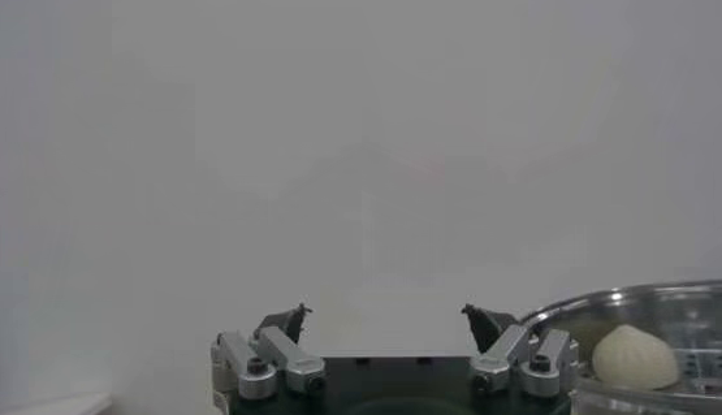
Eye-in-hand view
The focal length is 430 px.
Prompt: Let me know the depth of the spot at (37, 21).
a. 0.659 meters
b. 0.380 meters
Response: a

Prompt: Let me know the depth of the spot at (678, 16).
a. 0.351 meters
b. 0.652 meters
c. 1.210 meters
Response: b

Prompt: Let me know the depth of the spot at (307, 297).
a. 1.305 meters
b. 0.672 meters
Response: b

